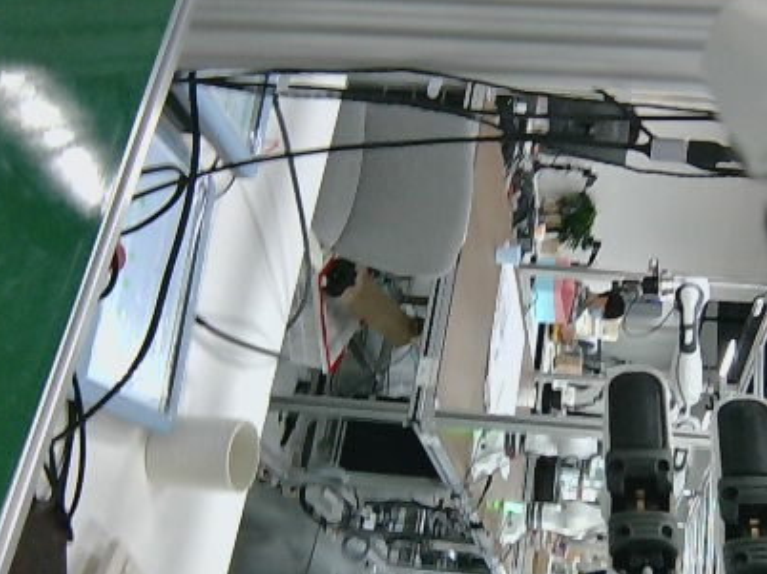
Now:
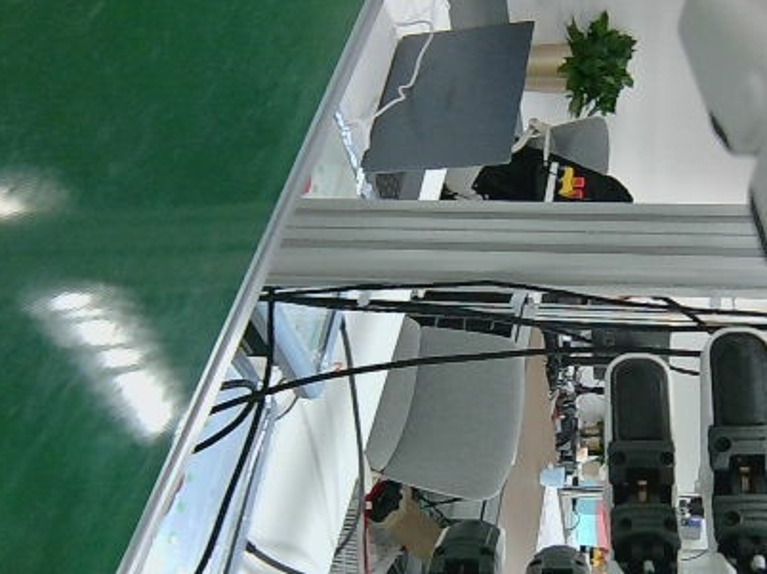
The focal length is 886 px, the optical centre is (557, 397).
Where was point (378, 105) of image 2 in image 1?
out of view
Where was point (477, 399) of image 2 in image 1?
[426, 176]
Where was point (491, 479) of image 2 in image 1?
[444, 256]
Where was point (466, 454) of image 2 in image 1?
[416, 232]
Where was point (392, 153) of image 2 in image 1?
out of view
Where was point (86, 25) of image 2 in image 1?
out of view
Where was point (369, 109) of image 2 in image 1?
out of view
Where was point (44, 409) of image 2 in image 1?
out of view
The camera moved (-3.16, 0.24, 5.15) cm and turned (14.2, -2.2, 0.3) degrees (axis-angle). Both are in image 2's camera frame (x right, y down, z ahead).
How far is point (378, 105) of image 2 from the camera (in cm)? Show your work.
Same point in image 1: out of view, so can't triangulate
Depth by eye: about 130.0 cm
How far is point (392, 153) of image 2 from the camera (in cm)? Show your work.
Same point in image 1: out of view, so can't triangulate
Depth by eye: about 124.3 cm
